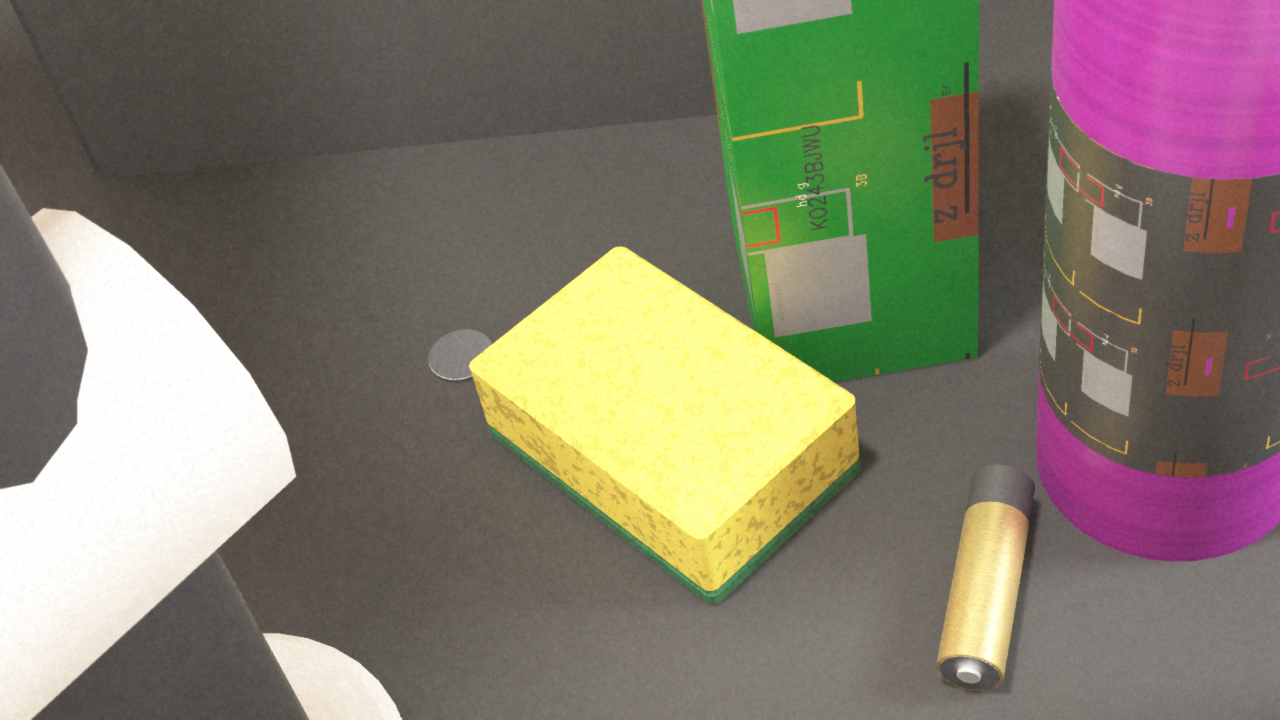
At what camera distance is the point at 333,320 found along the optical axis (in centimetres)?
62.5

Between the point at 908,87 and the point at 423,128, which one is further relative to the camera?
the point at 423,128

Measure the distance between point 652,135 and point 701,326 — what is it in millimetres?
135

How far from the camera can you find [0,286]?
0.32 meters

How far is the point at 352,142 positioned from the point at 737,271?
0.16 meters

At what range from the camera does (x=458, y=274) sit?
24.86 inches

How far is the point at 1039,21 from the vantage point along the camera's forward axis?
0.68 meters

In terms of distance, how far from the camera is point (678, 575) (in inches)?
20.91

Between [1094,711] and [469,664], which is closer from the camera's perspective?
[1094,711]

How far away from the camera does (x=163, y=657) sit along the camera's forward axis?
0.38m

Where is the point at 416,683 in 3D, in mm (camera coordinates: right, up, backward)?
(-65, -93, -525)

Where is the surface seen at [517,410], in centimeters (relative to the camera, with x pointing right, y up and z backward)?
(-3.7, -1.5, -54.6)

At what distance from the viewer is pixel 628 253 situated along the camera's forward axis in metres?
0.58

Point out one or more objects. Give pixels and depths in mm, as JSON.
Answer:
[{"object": "battery", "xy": [986, 578], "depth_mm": 500}]

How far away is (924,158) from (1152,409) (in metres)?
0.10

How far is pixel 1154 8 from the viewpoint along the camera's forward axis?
38.1 cm

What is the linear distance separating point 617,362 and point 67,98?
0.825 ft
